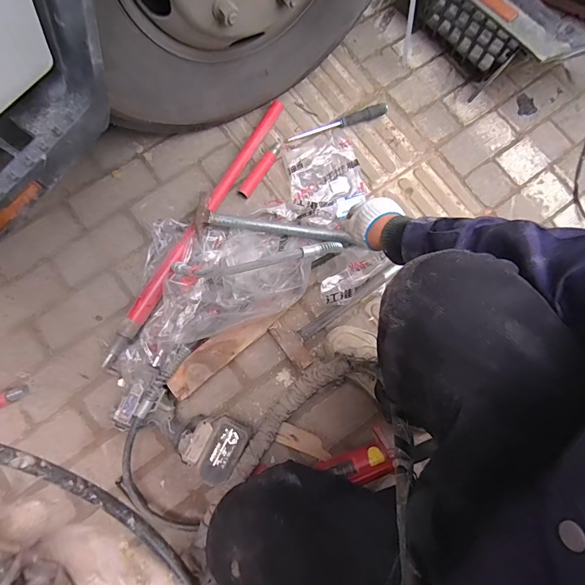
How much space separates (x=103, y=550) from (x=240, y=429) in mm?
546

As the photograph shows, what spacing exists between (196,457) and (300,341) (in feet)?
0.961

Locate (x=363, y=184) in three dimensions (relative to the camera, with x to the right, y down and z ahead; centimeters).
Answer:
(16.7, -25.4, 84.9)

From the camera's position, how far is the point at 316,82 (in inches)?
36.26

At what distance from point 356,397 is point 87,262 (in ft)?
2.152

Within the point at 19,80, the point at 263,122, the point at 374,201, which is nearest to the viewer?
the point at 19,80

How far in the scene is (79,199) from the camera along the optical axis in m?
0.825

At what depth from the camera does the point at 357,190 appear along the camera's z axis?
2.731 ft

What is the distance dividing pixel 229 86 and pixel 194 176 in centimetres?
20.6

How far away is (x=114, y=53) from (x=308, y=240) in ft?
1.522

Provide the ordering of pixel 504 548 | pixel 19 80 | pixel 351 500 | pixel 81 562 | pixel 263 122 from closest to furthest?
pixel 81 562 < pixel 504 548 < pixel 19 80 < pixel 351 500 < pixel 263 122

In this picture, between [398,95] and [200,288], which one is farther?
[398,95]

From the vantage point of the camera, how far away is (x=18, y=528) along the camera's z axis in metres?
0.149

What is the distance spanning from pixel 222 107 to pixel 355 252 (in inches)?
17.04

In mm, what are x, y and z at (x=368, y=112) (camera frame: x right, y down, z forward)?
(185, -436, 876)

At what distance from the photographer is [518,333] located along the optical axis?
274 mm

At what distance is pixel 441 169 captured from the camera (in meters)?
0.874

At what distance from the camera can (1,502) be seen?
70.6cm

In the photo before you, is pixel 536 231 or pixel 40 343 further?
pixel 40 343

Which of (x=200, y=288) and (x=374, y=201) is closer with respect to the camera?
(x=374, y=201)

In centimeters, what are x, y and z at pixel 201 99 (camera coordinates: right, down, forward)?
(-18.6, -39.5, 73.8)

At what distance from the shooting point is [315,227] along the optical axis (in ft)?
2.608

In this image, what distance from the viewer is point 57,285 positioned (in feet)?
2.592
